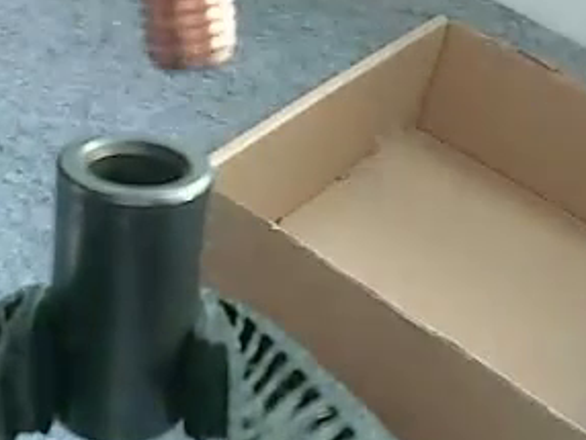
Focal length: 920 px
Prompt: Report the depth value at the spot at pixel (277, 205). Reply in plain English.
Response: The spot at pixel (277, 205) has a depth from the camera of 0.313m.

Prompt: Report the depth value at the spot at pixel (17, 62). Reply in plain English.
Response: The spot at pixel (17, 62) has a depth from the camera of 0.365m.

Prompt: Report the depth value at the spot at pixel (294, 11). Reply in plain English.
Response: The spot at pixel (294, 11) has a depth from the camera of 0.450m.

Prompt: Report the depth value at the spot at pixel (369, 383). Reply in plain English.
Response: The spot at pixel (369, 383) has a depth from the camera of 0.252m.

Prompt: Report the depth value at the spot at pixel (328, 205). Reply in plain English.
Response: The spot at pixel (328, 205) has a depth from the camera of 0.338m.

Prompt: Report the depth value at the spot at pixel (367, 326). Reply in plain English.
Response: The spot at pixel (367, 326) has a depth from the camera of 0.243m.

